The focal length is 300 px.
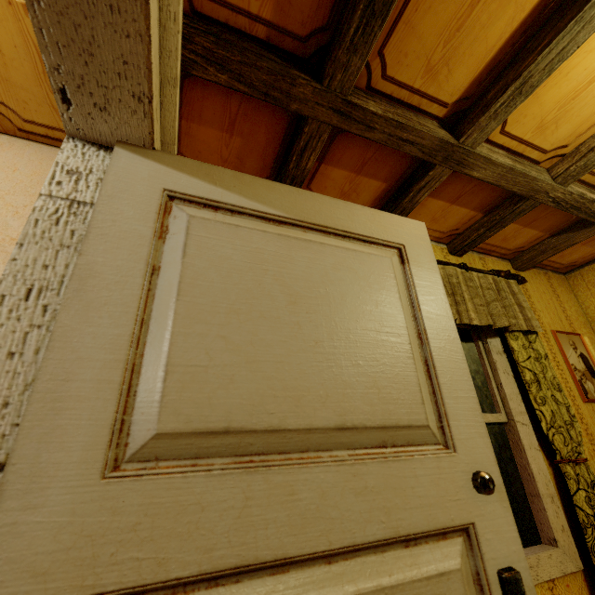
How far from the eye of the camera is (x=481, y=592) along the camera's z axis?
2.26 ft

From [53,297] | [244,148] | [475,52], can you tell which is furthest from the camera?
[244,148]

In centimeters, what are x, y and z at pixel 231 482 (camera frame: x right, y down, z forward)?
(-13, 36, 59)

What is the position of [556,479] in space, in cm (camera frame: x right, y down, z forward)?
(175, 123, 201)

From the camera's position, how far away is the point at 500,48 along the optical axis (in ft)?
4.52

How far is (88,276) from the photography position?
0.65 m

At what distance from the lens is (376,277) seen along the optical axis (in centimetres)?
98

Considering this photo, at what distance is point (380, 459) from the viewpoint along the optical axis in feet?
2.36

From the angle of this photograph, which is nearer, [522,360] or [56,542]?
[56,542]

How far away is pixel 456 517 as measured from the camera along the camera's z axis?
28.6 inches

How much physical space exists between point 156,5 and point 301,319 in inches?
30.8

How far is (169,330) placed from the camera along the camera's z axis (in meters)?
0.67

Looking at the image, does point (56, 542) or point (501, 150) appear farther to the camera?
point (501, 150)

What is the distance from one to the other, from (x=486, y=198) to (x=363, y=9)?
1.64 meters

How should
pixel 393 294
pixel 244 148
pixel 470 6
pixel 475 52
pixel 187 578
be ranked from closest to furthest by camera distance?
pixel 187 578 < pixel 393 294 < pixel 470 6 < pixel 475 52 < pixel 244 148

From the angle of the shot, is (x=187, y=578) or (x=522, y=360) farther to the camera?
(x=522, y=360)

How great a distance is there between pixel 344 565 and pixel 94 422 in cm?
57

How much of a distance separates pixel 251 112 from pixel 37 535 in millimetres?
1770

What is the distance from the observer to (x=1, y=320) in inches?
23.1

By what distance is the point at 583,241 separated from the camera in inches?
110

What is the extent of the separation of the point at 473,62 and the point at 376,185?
31.1 inches

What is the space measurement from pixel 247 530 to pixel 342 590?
0.22 m

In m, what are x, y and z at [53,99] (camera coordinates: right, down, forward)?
(-1.22, -0.99, 1.49)
